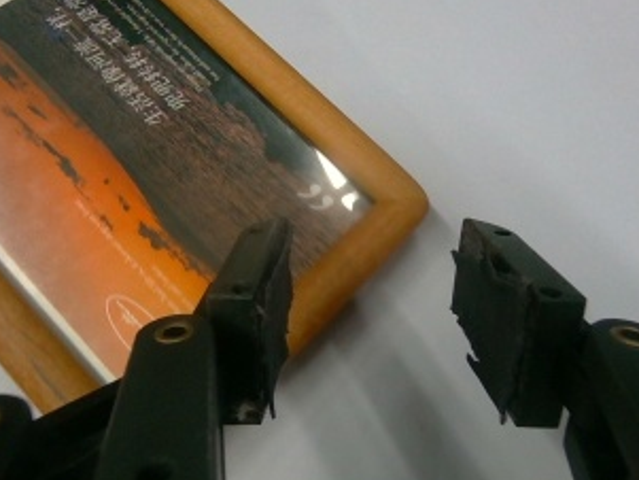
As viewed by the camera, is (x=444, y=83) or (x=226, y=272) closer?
(x=226, y=272)

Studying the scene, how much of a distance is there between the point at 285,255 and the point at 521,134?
0.422ft

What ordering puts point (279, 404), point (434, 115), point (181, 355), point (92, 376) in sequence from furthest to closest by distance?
1. point (434, 115)
2. point (279, 404)
3. point (92, 376)
4. point (181, 355)

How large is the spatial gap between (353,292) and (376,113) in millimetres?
83

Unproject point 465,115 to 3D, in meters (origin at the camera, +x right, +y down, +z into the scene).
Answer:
(0.059, -0.050, 0.184)

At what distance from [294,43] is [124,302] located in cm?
14.5

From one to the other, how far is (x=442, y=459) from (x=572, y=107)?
0.143m

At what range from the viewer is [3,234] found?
14.1 centimetres

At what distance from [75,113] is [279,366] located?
0.121 meters

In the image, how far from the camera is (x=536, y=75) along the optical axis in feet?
0.625

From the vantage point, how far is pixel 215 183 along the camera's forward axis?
14.3 centimetres

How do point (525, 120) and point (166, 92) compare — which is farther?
point (525, 120)

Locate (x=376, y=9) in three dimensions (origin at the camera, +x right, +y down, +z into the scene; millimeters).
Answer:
(27, -110, 218)

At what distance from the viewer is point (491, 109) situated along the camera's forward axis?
0.605 ft

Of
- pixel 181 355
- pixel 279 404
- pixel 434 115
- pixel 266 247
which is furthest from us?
pixel 434 115

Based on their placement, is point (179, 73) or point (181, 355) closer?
point (181, 355)

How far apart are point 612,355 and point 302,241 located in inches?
3.72

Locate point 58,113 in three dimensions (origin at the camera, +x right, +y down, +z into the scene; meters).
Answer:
(-0.087, -0.042, 0.154)

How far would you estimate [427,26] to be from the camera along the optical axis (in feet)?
0.688

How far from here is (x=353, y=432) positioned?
13.5 centimetres

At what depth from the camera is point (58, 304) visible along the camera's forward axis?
0.136 metres

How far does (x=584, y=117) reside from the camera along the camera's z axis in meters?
0.178

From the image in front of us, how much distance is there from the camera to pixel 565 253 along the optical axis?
15.4cm
